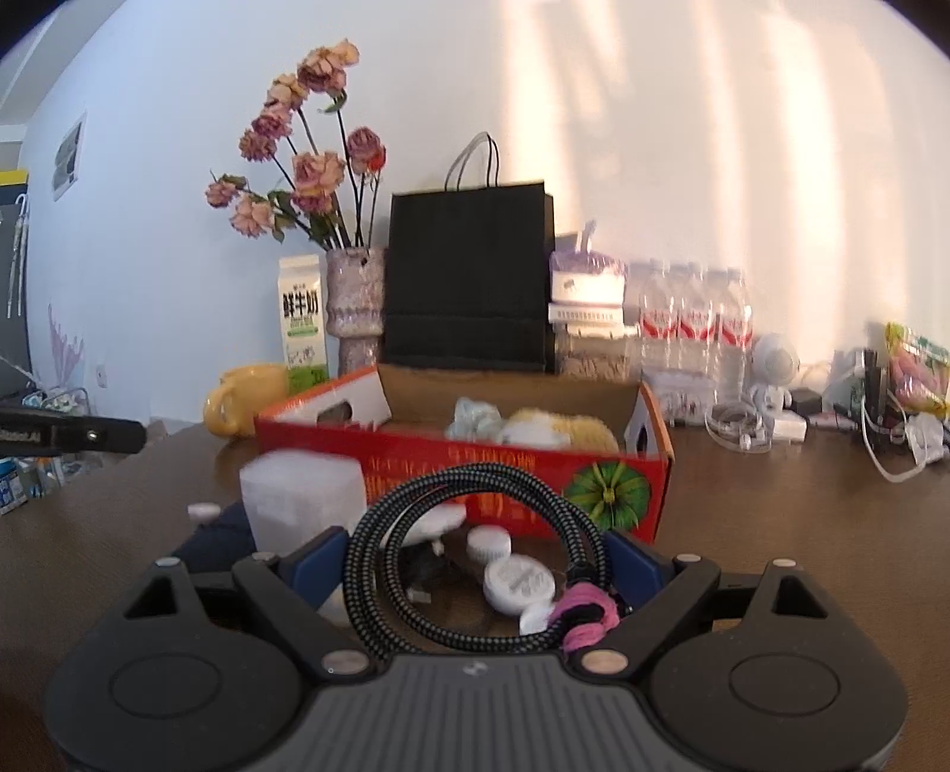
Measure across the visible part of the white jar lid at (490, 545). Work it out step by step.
Physical size: about 2.9 cm
Edge pixels: (466, 545), (510, 545)
Size in pixels = 510 - 466 = 44 px
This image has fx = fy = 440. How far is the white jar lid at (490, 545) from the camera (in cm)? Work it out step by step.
Depth = focal length * physical size / size in pixels = 440 * 2.9 / 44 = 29.0 cm
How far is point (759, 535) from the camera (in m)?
0.30
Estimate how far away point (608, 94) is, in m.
0.57
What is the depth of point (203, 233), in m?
0.89
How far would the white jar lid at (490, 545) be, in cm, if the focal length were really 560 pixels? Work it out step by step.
Depth = focal length * physical size / size in pixels = 560 * 2.9 / 44 = 36.9 cm
